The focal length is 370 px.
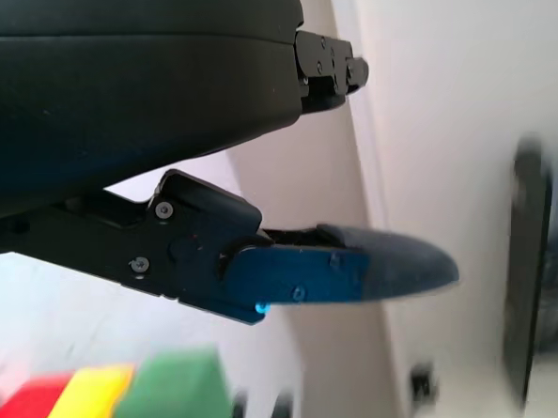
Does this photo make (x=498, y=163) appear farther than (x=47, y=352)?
Yes

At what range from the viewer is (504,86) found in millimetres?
471

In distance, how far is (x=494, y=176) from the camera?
0.527m

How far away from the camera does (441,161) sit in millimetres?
530

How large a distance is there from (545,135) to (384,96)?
0.216 m

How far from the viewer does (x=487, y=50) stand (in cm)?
45.6

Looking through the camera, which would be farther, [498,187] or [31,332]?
[498,187]

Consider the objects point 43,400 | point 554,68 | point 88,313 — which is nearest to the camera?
point 43,400

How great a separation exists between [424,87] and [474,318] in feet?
1.370

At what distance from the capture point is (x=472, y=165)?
1.726ft

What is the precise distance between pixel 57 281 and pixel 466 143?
510 mm

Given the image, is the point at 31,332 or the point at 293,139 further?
the point at 293,139

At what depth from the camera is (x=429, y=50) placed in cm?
46.7

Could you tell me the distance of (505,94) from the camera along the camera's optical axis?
0.475 meters

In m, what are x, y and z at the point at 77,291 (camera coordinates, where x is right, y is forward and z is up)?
(-0.157, 0.282, -0.064)

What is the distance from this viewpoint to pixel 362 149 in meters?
0.521

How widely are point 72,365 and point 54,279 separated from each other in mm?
72

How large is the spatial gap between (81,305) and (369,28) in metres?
0.448

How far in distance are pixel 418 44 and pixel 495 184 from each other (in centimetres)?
22.9

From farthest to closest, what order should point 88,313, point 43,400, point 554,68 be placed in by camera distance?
point 554,68 → point 88,313 → point 43,400

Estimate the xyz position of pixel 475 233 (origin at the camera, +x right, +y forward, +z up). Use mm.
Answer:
(304, 575, -38)

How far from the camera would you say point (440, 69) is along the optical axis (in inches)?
18.72

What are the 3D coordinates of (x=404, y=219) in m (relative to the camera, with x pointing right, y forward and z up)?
(0.196, 0.583, -0.016)
